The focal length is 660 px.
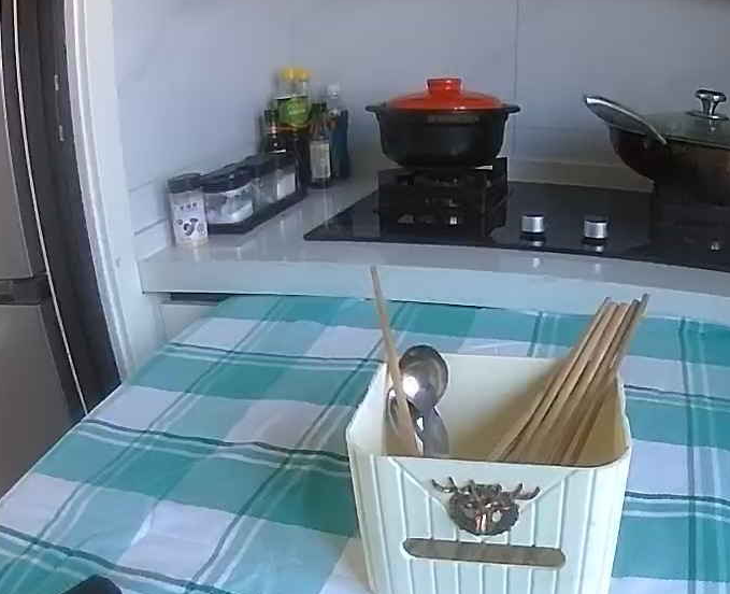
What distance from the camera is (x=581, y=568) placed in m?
0.347

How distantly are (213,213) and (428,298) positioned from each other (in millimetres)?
417

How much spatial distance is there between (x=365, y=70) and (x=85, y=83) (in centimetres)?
65.9

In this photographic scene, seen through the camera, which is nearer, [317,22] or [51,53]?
[51,53]

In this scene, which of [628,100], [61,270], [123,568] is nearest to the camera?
[123,568]

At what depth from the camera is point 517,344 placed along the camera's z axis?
0.726 metres

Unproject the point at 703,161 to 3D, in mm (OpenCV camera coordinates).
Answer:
(451, -207, 822)

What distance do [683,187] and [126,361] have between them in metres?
0.879

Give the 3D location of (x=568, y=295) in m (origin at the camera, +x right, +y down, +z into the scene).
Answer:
(0.243, -0.005, 0.776)

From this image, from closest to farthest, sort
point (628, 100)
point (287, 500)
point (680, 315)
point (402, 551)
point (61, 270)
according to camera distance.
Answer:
point (402, 551), point (287, 500), point (680, 315), point (61, 270), point (628, 100)

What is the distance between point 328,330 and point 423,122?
0.389 m

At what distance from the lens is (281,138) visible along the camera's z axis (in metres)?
1.293

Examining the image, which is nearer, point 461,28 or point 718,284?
point 718,284

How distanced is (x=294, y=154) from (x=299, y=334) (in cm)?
58.4

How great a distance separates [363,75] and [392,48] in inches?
3.29

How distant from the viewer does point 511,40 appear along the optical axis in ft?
4.048

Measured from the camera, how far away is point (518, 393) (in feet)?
1.477

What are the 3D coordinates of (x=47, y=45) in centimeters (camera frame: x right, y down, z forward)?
(-46.8, -37.8, 83.0)

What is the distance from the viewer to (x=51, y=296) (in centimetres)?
101.3

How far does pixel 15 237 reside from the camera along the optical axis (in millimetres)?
1005

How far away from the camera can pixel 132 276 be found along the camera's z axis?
0.989m

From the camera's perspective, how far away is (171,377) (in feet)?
2.442

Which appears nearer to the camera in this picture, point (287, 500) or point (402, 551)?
point (402, 551)
